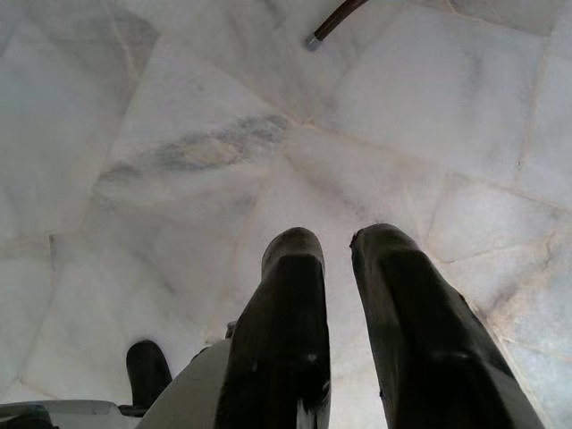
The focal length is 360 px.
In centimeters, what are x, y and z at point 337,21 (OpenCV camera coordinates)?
(9.0, -33.4, 63.8)

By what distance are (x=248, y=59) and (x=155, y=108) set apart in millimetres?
210

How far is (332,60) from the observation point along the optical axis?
2.255 ft

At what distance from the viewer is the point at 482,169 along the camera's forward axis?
63.9 centimetres

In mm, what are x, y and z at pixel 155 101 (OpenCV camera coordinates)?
(-262, -217, 719)

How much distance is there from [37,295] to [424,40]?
0.883 m

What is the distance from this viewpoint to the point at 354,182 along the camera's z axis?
0.657 m

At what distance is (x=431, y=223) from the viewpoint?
636mm

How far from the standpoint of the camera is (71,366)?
2.192 feet

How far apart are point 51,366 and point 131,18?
709 millimetres

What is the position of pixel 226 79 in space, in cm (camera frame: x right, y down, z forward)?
(-11.7, -25.7, 70.6)

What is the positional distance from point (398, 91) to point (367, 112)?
68mm

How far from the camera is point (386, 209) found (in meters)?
0.646

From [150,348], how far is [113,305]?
0.356 feet

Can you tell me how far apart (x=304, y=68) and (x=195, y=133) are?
9.62 inches

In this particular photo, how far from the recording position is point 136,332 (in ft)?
2.174

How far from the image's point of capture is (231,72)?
0.707 meters

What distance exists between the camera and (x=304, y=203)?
0.661 m
